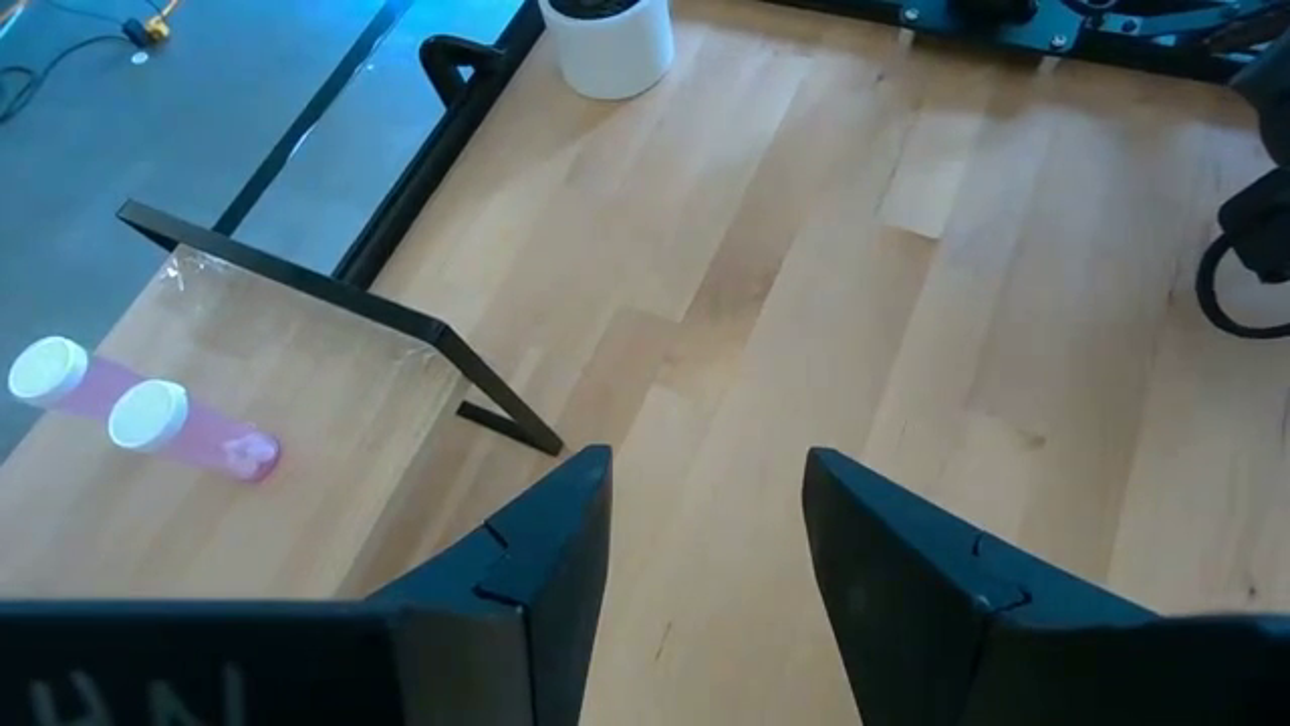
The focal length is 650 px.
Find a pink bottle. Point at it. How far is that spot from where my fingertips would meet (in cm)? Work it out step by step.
Where the fingertips would meet: at (711, 483), depth ≈ 11.0 cm
Pink bottle: at (168, 424), depth ≈ 23.6 cm
Ahead = object depth − fingertip depth = 23.6 − 11.0 = 12.6 cm
Right of the fingertips ≈ -18.7 cm
Down from the fingertips ≈ 0.1 cm
Distance = √(ahead² + right² + down²) = √(12.6² + (-18.7)² + 0.1²) = 22.5 cm
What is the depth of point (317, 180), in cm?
182.5
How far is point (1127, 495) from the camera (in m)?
0.367
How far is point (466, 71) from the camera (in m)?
0.583
